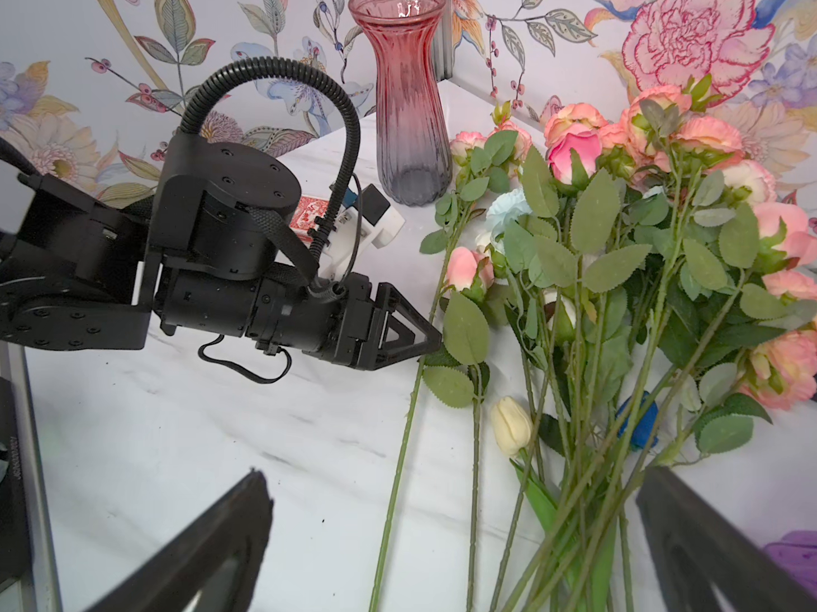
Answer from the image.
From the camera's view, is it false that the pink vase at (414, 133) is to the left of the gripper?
no
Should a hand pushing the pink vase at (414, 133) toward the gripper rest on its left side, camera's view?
yes
